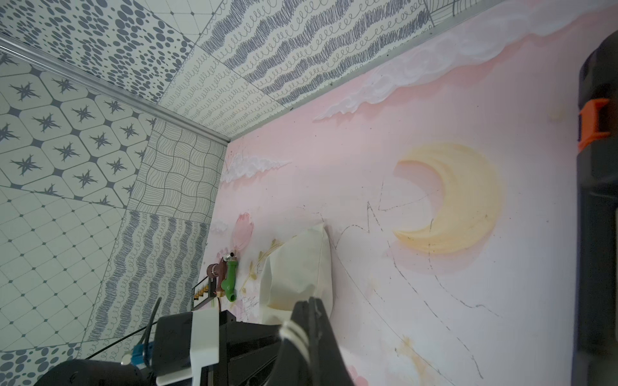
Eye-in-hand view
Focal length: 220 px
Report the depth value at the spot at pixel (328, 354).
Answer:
2.5 inches.
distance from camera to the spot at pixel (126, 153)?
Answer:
28.0 inches.
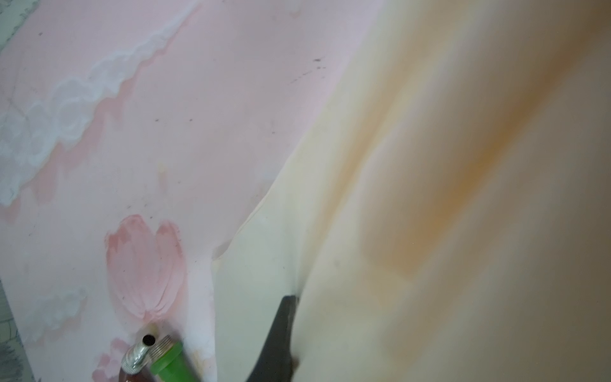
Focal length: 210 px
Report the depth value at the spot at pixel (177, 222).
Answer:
8.7 inches.
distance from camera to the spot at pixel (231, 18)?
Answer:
7.9 inches.
